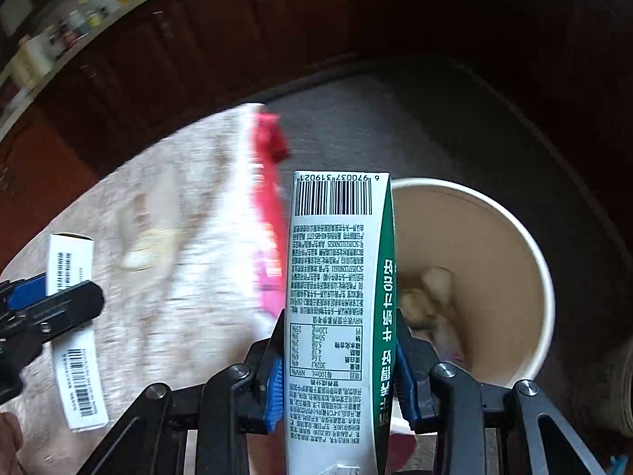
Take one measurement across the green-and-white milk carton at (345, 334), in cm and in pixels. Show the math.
Real span ≈ 3.6 cm
Opposite edges: (284, 333), (396, 335)
Span in pixels = √((396 - 284)² + (335 - 333)²) = 112 px
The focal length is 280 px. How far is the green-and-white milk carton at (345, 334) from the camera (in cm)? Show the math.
Depth = focal length · real span / span in pixels = 280 · 3.6 / 112 = 9.0 cm
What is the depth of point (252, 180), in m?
0.243
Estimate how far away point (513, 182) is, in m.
0.819
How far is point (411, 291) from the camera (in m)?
0.462
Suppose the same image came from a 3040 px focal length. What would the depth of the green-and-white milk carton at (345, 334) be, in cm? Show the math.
Depth = focal length · real span / span in pixels = 3040 · 3.6 / 112 = 97.7 cm
